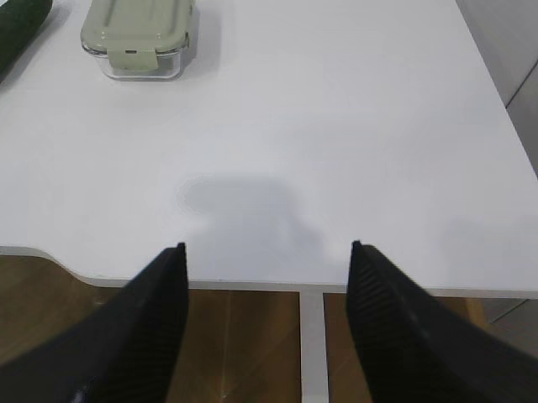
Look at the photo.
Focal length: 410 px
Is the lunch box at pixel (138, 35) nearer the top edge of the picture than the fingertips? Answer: Yes
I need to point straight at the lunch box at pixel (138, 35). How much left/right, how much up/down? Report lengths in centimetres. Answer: Left by 11.8 centimeters, up by 3.9 centimeters
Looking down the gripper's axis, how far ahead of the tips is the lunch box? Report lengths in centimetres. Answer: Around 33.1 centimeters
